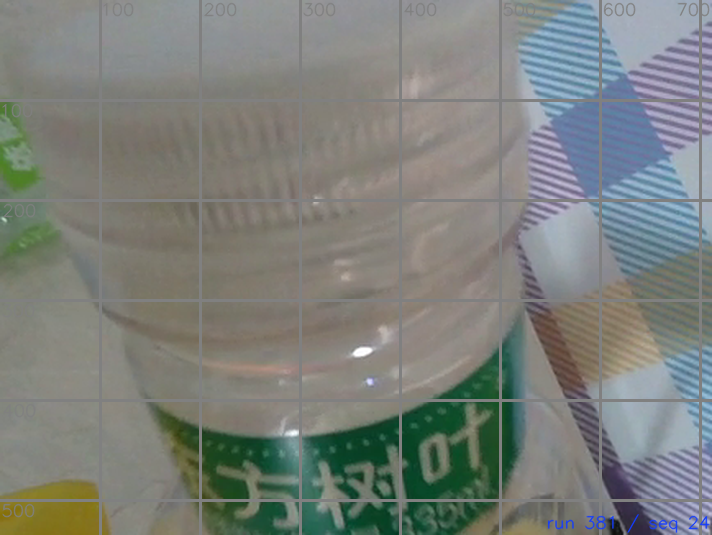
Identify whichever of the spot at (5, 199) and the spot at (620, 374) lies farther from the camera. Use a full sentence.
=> Between the spot at (5, 199) and the spot at (620, 374), the object deeper in the scene is the spot at (620, 374).
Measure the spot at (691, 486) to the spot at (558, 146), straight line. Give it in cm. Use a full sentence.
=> distance from the spot at (691, 486) to the spot at (558, 146) is roughly 36 cm
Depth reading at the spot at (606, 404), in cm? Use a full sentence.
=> The spot at (606, 404) appears at a camera distance of 65 cm.
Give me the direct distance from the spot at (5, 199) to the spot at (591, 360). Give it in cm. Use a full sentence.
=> Measured point to point, the spot at (5, 199) and the spot at (591, 360) are 56 cm apart.
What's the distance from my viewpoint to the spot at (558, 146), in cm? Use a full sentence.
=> Measured from the camera, the spot at (558, 146) is 64 cm away.
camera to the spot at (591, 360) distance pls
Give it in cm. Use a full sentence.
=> The camera is separated from the spot at (591, 360) by 65 cm.
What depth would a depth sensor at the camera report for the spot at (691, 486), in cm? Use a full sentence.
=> The camera is separated from the spot at (691, 486) by 61 cm.
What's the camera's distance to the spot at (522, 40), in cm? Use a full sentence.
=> The range from the camera to the spot at (522, 40) is 65 cm.
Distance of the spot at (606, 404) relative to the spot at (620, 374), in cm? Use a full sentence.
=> The distance of the spot at (620, 374) from the spot at (606, 404) is about 4 cm.
